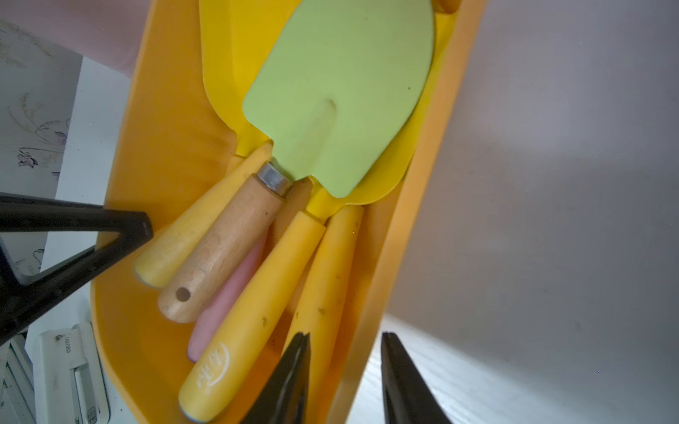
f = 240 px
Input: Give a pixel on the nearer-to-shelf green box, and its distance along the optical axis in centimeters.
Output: I don't see the nearer-to-shelf green box anywhere in the frame.
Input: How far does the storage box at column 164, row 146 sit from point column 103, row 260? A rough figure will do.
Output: Close to 7 cm.
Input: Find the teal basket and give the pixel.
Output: I don't see any teal basket in this image.
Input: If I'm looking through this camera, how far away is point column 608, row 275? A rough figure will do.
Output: About 9 cm.
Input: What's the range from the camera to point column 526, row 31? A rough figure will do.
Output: It's 11 cm away.
